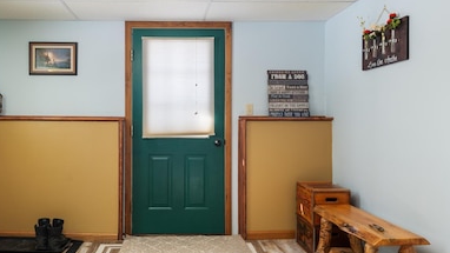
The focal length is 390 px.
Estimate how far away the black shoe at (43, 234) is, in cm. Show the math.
Opposite edges: (42, 217), (42, 250)
Real size across the line of sight ≈ 29.9 cm
Size in pixels = 250 - 217 = 33 px
Distance = focal length * real size / size in pixels = 390 * 29.9 / 33 = 353.4 cm
